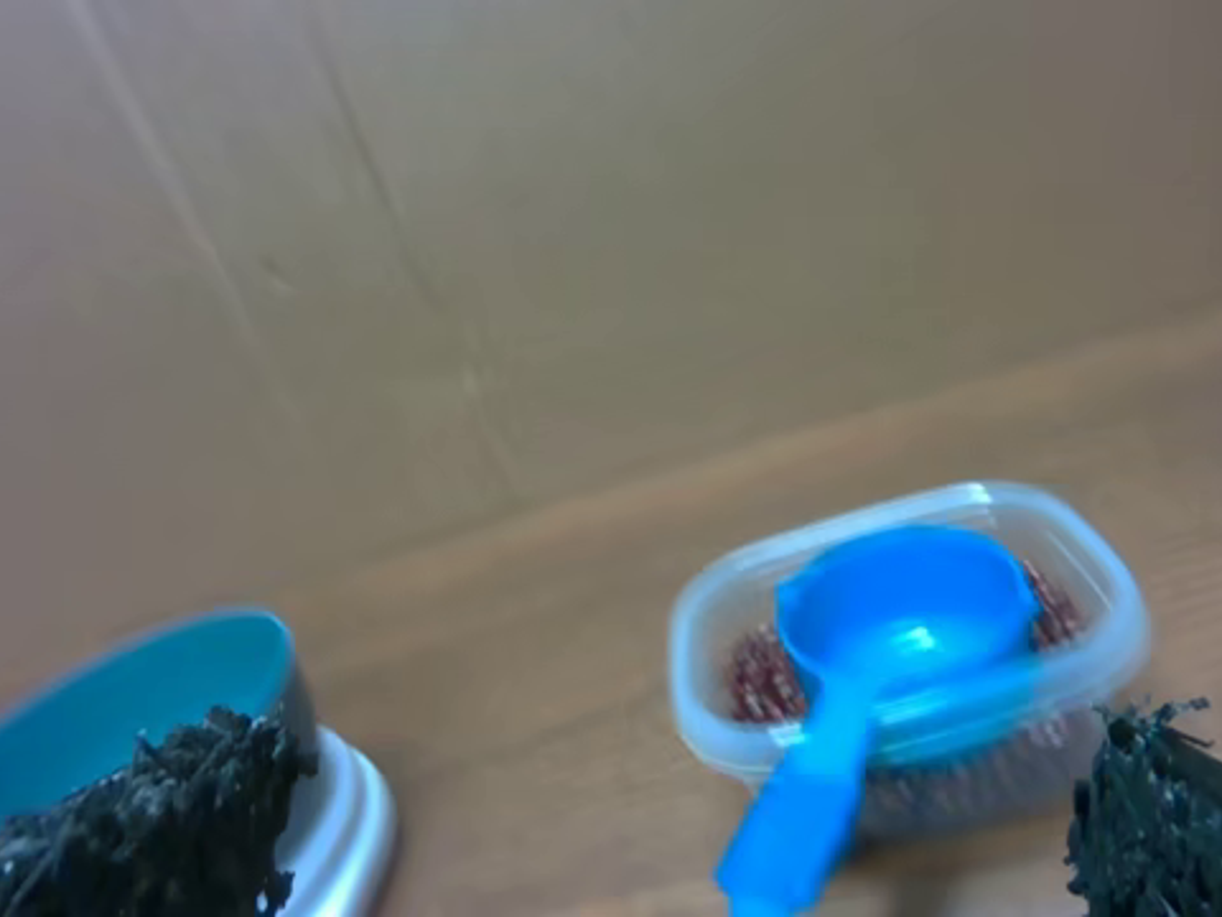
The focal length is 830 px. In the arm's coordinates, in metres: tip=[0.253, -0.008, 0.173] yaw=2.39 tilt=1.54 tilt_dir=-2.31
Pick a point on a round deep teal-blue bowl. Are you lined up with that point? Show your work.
Round deep teal-blue bowl: pixel (207, 663)
Going straight down, the gripper lands: below the image
Offset right in the image ~ -0.280 m
Offset up in the image ~ 0.234 m
Image right, in the arm's axes = (cos(yaw), sin(yaw)) = (cos(2.39), sin(2.39)) = (-0.731, 0.683)
Image up, in the arm's axes = (-sin(yaw), cos(yaw)) = (-0.683, -0.731)
Move = offset right * image right + offset up * image up = -0.280 * (-0.731, 0.683) + 0.234 * (-0.683, -0.731) = (0.045, -0.362) m
New position = tip + move = (0.253, -0.008) + (0.045, -0.362) = (0.298, -0.370) m
Distance to move = sqrt(0.045**2 + (-0.362)**2) = 0.365 m
Lined up (within 0.02 m)? 0.365 >= 0.02, so no
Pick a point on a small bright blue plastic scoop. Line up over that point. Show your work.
Small bright blue plastic scoop: pixel (910, 610)
Going straight down, the gripper lands: below the image
Offset right in the image ~ 0.042 m
Offset up in the image ~ 0.198 m
Image right, in the arm's axes = (cos(yaw), sin(yaw)) = (cos(2.39), sin(2.39)) = (-0.731, 0.683)
Image up, in the arm's axes = (-sin(yaw), cos(yaw)) = (-0.683, -0.731)
Move = offset right * image right + offset up * image up = 0.042 * (-0.731, 0.683) + 0.198 * (-0.683, -0.731) = (-0.166, -0.116) m
New position = tip + move = (0.253, -0.008) + (-0.166, -0.116) = (0.087, -0.124) m
Distance to move = sqrt((-0.166)**2 + (-0.116)**2) = 0.203 m
Lined up before moving (within 0.02 m)? 0.203 >= 0.02, so no
